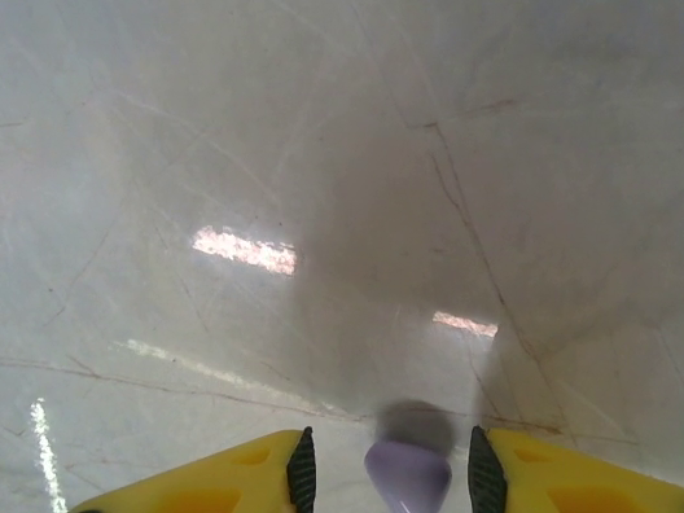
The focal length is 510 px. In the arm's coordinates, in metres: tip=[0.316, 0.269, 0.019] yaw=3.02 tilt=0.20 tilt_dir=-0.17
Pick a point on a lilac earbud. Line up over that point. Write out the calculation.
Lilac earbud: at (410, 476)
Going straight down, the gripper lands at: (390, 455)
Offset right in the picture ≈ 0.004 m
Offset up in the picture ≈ -0.002 m
Picture right, in the arm's axes = (cos(yaw), sin(yaw)) = (cos(3.02), sin(3.02)) = (-0.993, 0.121)
Picture up, in the arm's axes = (-sin(yaw), cos(yaw)) = (-0.121, -0.993)
Move = offset right * picture right + offset up * picture up = 0.004 * (-0.993, 0.121) + (-0.002) * (-0.121, -0.993) = (-0.004, 0.002) m
Target = tip + move = (0.316, 0.269) + (-0.004, 0.002) = (0.312, 0.271) m
Length of the move = sqrt((-0.004)^2 + 0.002^2) = 0.004 m
Lined up before the move (within 0.02 m)? 0.004 < 0.02, so yes
